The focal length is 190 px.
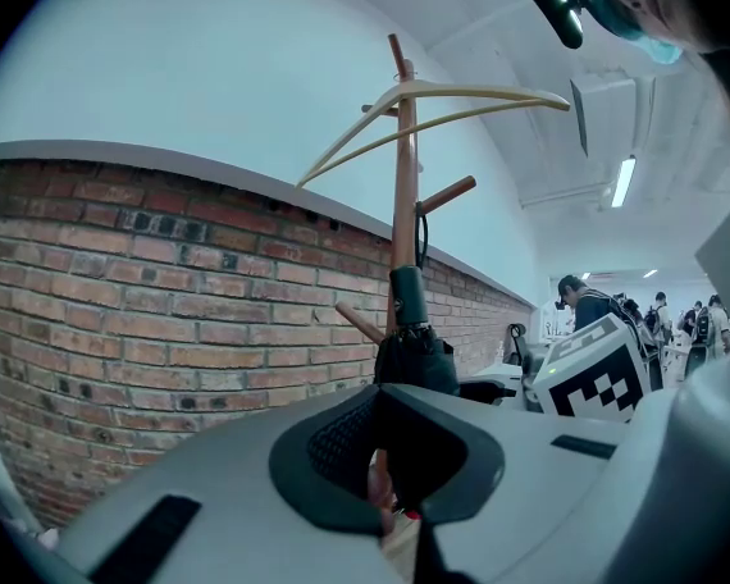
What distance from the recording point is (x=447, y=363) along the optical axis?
0.158 meters

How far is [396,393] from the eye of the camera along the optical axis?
0.093m

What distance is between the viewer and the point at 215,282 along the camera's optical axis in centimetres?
39.7

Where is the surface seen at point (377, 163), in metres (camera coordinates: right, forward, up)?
(0.033, 0.516, 0.385)

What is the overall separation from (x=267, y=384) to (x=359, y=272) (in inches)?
17.30

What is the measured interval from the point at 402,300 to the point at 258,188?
42.9 centimetres

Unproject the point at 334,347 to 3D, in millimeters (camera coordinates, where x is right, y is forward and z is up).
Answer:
(-94, 582, -172)

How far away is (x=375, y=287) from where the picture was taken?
69.0 centimetres

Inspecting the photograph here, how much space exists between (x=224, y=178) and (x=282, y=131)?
166 millimetres

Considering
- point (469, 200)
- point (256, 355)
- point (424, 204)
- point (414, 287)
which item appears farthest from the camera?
point (469, 200)

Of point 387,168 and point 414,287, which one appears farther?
point 387,168

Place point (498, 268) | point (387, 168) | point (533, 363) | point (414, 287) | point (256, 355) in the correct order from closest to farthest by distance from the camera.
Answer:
point (533, 363)
point (414, 287)
point (256, 355)
point (387, 168)
point (498, 268)

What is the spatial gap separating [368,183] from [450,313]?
0.804 metres

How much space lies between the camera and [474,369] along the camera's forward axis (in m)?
1.227

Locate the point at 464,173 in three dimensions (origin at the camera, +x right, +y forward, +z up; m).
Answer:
(0.551, 0.913, 0.672)

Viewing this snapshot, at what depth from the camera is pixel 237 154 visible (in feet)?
0.979

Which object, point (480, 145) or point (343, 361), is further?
point (480, 145)

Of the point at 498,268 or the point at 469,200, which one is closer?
the point at 469,200

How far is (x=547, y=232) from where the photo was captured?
2.722 m

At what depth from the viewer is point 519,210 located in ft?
6.537

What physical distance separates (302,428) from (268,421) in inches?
0.64

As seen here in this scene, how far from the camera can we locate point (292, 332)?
0.508 metres

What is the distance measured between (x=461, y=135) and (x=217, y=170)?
1387 mm
